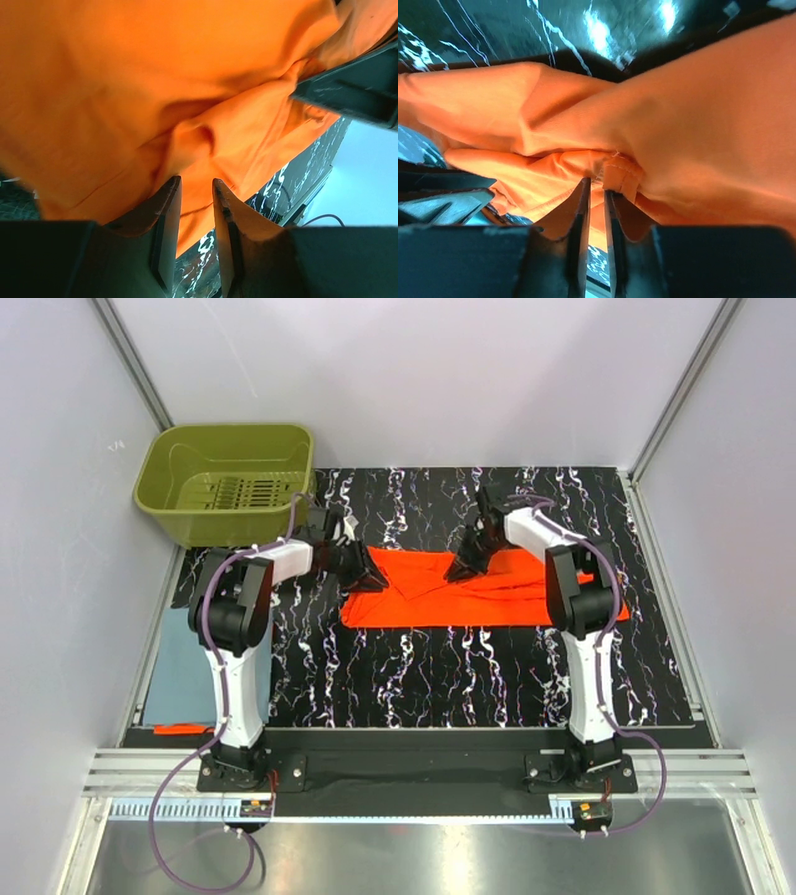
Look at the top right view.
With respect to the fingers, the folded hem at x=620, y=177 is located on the right.
